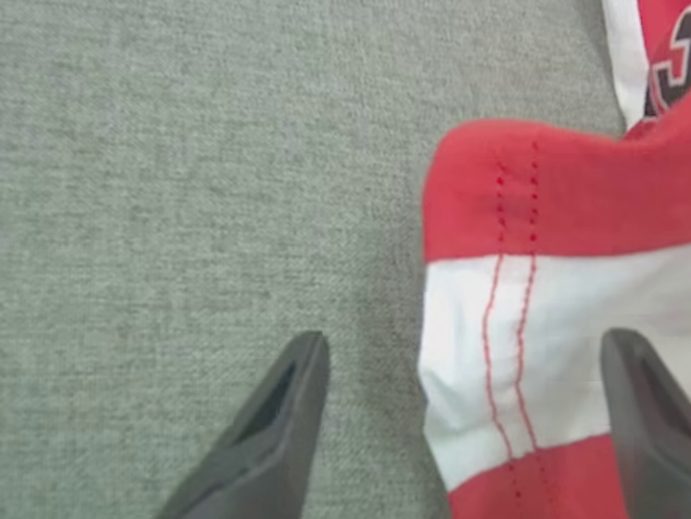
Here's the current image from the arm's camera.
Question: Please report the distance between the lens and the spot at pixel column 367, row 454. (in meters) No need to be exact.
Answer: 0.12 meters

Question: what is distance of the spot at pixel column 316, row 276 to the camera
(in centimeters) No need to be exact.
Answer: 14 centimeters

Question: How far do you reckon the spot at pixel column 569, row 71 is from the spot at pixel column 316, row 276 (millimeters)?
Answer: 105 millimeters

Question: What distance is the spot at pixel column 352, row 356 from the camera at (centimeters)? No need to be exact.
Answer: 13 centimeters

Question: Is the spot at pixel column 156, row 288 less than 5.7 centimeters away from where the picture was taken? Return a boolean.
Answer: False

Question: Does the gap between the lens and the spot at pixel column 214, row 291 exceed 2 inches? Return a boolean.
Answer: True

